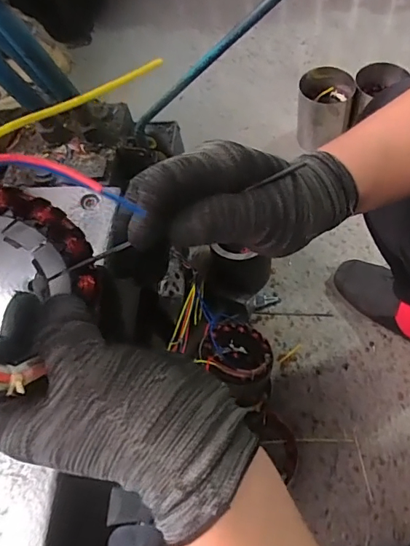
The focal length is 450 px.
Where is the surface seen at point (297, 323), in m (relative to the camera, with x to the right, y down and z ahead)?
(0.175, 0.093, 0.853)

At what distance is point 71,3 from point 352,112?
35.15 inches

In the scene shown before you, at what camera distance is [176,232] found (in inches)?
10.43

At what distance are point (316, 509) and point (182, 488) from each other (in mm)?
604

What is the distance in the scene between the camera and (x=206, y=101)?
112.4cm

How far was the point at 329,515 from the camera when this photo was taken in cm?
72.1

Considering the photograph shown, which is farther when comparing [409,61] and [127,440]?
[409,61]

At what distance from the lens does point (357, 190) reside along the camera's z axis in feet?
1.019

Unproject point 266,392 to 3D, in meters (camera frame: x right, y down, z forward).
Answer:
(0.100, 0.185, 0.731)

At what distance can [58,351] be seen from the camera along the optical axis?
227mm

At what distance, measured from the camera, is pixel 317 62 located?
1176mm

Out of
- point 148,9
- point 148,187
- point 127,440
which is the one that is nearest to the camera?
point 127,440

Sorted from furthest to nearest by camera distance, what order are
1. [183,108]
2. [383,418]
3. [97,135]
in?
[183,108] → [383,418] → [97,135]

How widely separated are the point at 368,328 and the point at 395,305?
8.7 cm

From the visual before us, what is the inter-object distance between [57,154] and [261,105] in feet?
2.152

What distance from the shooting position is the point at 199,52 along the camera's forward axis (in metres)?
1.239

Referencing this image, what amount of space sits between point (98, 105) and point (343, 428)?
0.642 metres

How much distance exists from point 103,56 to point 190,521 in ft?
4.316

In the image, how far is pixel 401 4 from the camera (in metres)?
1.272

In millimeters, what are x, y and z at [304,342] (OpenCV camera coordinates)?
(184, 125, 833)

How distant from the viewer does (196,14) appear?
4.293 ft

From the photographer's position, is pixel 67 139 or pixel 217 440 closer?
pixel 217 440

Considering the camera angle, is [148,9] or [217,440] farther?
[148,9]
